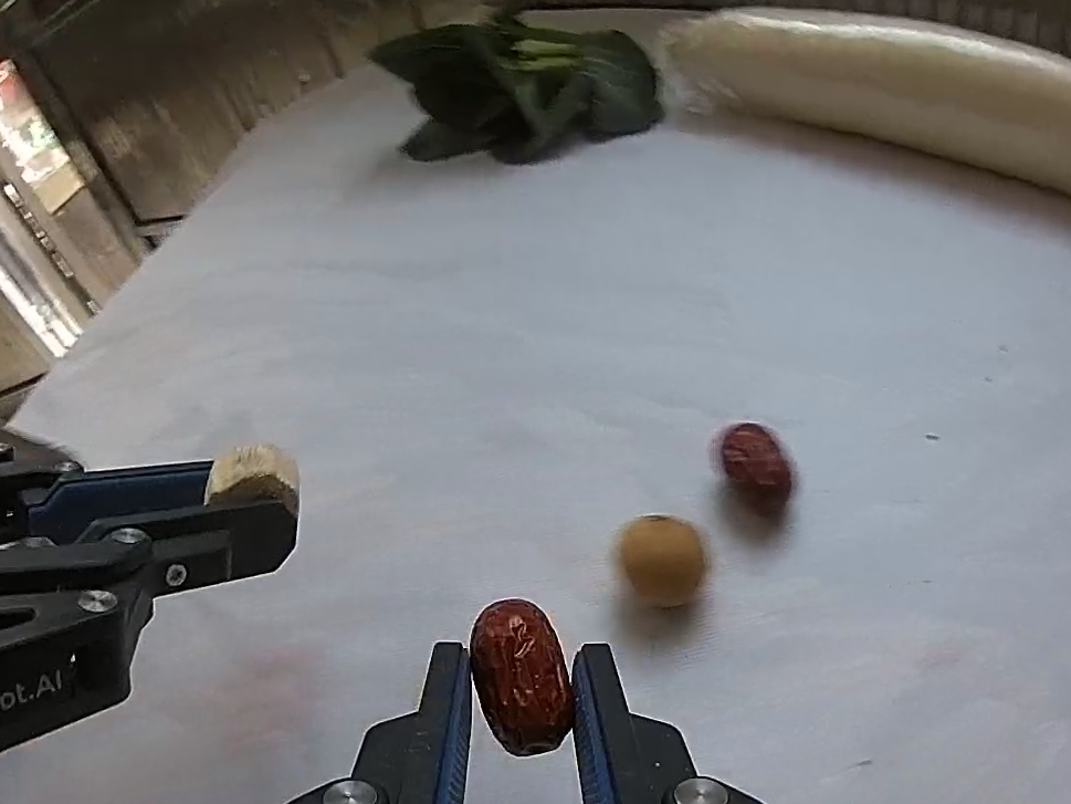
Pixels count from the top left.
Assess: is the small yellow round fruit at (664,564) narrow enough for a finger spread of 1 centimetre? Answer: no
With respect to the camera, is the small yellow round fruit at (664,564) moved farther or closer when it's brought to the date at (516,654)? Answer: closer
